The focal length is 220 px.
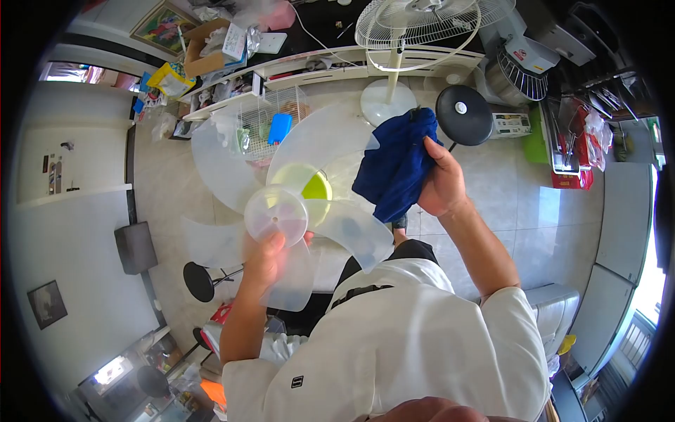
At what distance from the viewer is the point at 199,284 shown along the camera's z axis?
115.3cm

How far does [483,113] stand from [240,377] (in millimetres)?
1286

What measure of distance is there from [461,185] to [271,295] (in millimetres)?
354

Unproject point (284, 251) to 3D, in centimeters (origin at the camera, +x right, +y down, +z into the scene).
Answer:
(-9.1, 5.1, 34.1)

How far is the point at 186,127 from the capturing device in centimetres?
112.8

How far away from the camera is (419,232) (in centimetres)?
133.9

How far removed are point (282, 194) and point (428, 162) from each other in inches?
8.16

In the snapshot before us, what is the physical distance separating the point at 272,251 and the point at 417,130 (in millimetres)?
259

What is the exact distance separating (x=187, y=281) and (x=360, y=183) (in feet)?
4.744

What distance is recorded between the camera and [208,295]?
1.165m

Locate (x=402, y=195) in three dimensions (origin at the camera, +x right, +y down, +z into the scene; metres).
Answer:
(0.091, -0.036, 0.309)

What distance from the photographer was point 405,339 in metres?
0.228

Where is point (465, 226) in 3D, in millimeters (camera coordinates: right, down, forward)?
(201, 11, 309)

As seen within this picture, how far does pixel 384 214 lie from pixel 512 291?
27.2 centimetres

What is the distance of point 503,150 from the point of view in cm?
119.7

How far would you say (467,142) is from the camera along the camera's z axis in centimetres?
80.8

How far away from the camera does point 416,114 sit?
27.3 cm

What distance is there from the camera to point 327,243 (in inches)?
60.02
